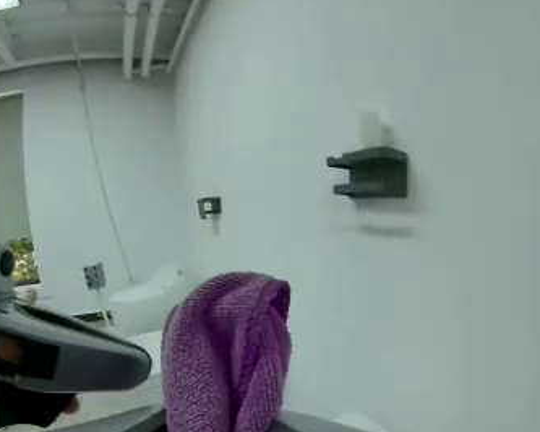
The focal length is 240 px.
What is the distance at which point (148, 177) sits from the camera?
2.104 metres

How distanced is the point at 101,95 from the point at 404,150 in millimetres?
2450

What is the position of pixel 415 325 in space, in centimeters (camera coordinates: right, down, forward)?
(32.5, 21.2, 47.4)

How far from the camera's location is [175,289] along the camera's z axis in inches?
61.20

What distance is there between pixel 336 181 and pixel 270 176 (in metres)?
0.332

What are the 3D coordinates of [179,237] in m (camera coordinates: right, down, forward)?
(-0.840, 0.179, 2.204)

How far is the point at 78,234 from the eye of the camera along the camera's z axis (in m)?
1.782

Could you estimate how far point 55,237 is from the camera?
1678 mm

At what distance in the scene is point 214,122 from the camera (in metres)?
1.392

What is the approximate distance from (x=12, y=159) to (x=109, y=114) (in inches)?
38.83

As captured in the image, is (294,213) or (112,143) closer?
(294,213)

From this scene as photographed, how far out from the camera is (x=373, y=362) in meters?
0.551

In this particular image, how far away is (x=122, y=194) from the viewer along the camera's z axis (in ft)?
6.532

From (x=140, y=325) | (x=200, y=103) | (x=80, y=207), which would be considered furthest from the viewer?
(x=80, y=207)

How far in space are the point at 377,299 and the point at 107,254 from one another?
7.112 feet

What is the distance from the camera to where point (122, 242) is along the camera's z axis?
1966 mm

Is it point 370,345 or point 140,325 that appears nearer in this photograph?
point 370,345

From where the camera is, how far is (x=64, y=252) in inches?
67.06

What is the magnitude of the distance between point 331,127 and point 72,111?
90.13 inches

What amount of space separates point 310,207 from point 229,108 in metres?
0.732

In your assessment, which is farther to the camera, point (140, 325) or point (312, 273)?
point (140, 325)

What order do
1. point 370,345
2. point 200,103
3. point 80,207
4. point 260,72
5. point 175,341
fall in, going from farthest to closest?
1. point 80,207
2. point 200,103
3. point 260,72
4. point 370,345
5. point 175,341

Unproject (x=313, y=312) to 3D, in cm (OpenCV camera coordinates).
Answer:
(15.1, 30.4, 76.4)
